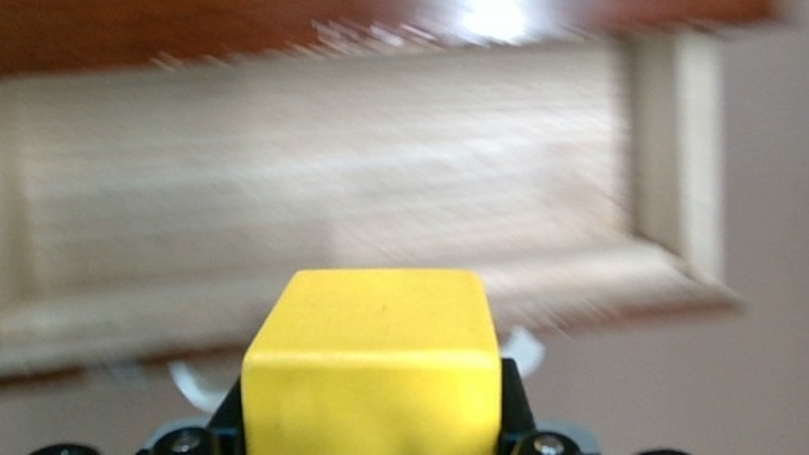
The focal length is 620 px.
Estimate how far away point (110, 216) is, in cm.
29.2
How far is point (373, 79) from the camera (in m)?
0.305
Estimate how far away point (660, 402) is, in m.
0.495
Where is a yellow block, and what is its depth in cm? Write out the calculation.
Position in the image: (372, 364)
Edges: (243, 409), (499, 409)
Span in the image = 499 - 243 = 256 px
True span: about 5.0 cm
Distance = focal length * true span / span in the image = 620 * 5.0 / 256 = 12.1 cm
